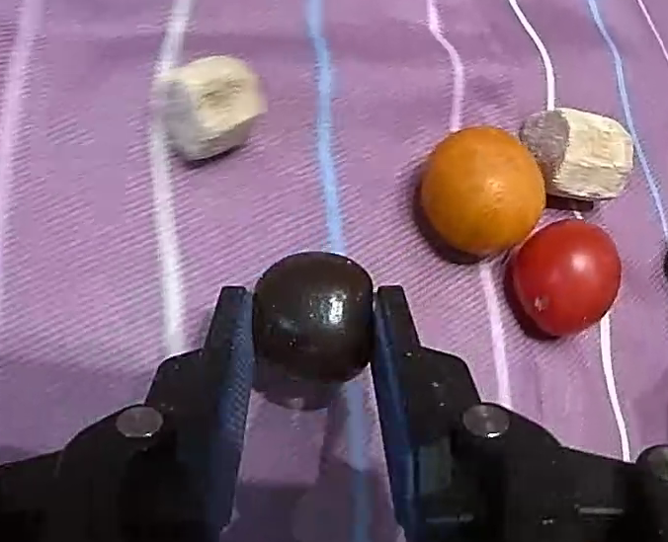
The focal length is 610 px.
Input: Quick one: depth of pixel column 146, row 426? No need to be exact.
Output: Pixel column 146, row 426 is at a depth of 3 in.
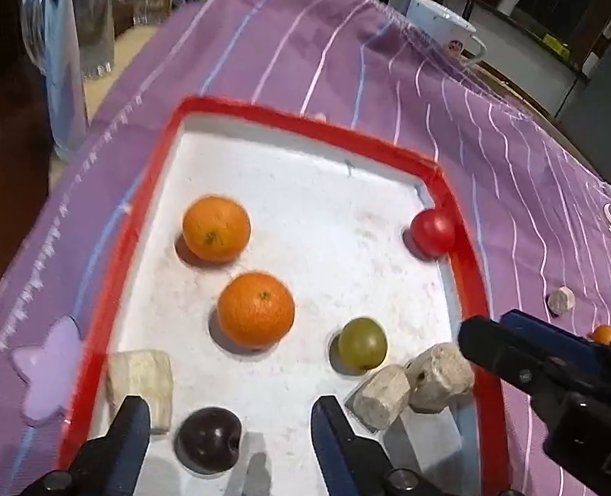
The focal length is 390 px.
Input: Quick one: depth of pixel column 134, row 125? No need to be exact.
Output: Pixel column 134, row 125 is at a depth of 10 in.
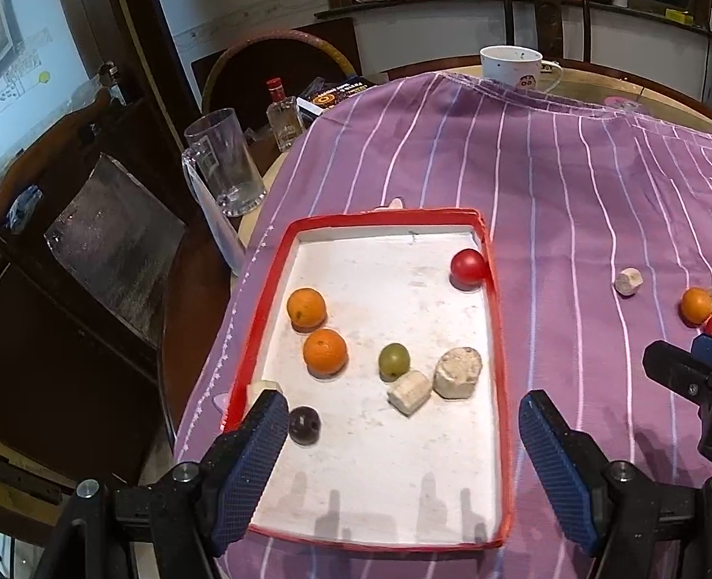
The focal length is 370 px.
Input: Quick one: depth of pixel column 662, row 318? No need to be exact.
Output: Pixel column 662, row 318 is at a depth of 10 in.
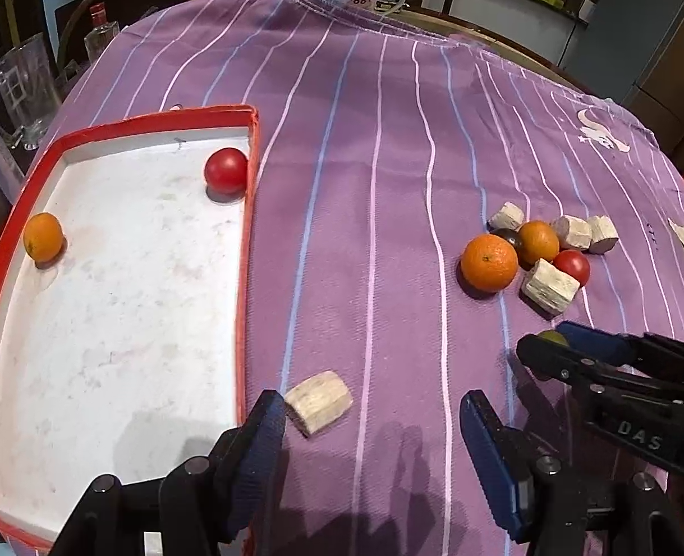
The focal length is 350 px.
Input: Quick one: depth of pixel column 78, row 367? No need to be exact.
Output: Pixel column 78, row 367 is at a depth of 6 in.
